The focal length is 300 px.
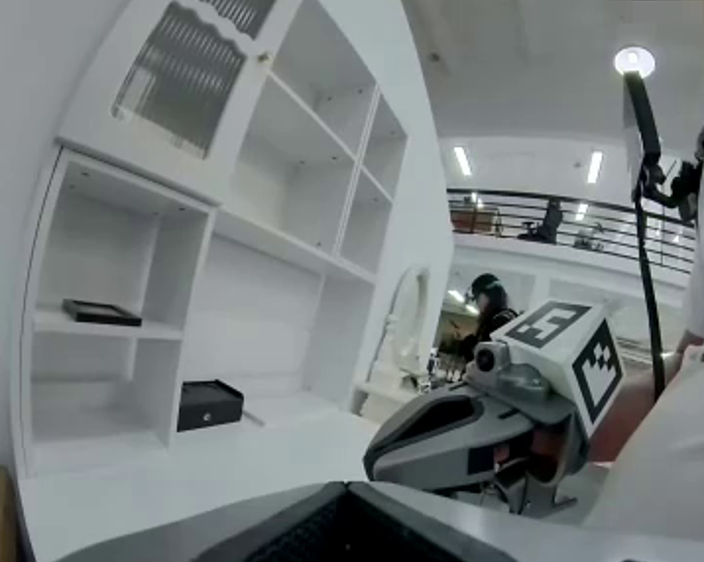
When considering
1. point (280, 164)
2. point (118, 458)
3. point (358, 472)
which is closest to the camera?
point (118, 458)

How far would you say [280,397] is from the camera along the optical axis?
0.973 m

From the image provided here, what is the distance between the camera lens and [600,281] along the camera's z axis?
371.2 centimetres

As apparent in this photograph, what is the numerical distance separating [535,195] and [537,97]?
162.2 cm

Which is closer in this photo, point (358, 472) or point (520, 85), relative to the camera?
point (358, 472)

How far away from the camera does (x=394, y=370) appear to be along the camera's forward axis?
168.4 cm

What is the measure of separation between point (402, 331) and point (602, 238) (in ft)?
15.191

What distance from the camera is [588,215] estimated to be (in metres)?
4.383

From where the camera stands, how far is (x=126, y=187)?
423 mm

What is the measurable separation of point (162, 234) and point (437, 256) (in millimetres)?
2045

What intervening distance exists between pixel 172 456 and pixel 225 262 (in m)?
0.527

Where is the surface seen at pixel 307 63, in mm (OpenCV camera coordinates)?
(-136, -697, 867)

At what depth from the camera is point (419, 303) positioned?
2116mm

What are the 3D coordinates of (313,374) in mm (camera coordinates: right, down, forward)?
(-155, 370, 1133)

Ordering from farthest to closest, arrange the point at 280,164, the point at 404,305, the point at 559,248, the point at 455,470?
1. the point at 559,248
2. the point at 404,305
3. the point at 280,164
4. the point at 455,470

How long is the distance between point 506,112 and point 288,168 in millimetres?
4919

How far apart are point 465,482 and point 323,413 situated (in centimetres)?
85.8

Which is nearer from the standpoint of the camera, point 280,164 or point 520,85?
point 280,164

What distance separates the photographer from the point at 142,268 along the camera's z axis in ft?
2.011

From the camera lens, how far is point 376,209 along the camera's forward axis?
112.8cm

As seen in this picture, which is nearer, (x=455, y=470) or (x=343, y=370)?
(x=455, y=470)

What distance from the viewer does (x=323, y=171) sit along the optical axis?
92.5 centimetres

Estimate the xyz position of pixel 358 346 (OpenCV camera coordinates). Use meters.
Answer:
(0.025, 0.242, 1.073)
